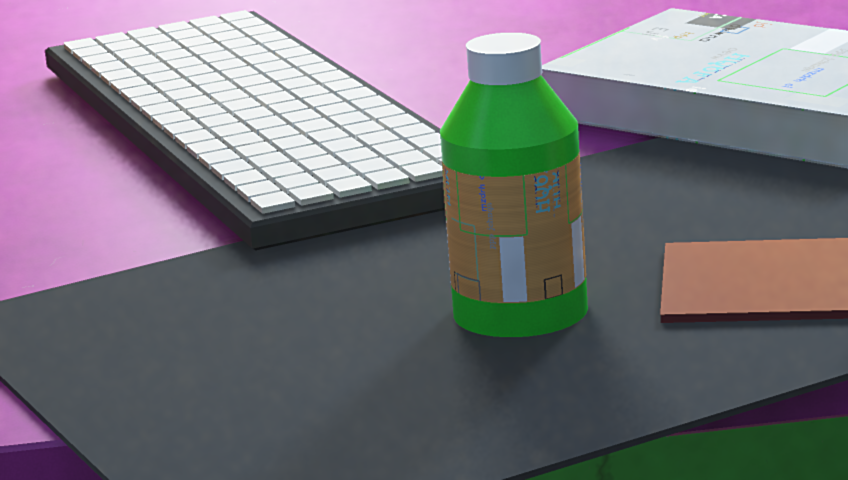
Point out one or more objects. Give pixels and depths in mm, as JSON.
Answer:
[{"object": "bottle", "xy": [513, 195], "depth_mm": 993}]

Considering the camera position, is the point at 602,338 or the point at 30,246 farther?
the point at 30,246

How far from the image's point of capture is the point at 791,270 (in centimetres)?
105.0

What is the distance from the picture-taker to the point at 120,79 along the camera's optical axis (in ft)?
4.441

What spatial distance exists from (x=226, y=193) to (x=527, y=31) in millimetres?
341

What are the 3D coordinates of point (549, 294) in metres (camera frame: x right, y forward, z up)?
(0.051, 1.010, -0.022)

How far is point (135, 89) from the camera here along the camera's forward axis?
4.366 feet

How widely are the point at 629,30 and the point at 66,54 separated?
1.067 feet

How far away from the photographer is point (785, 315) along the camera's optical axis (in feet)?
3.311

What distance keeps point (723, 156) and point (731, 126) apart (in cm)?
1.7

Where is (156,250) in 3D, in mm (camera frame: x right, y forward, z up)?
(-124, 1151, -5)

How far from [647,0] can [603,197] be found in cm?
36.1

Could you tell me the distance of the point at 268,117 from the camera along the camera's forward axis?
1.266 metres

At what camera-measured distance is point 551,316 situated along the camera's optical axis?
1014 millimetres

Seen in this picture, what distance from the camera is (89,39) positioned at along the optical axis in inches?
56.46

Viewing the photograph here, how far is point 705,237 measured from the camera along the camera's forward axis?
1.106 meters

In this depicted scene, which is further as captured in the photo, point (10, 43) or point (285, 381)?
point (10, 43)

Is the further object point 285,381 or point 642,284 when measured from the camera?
point 642,284
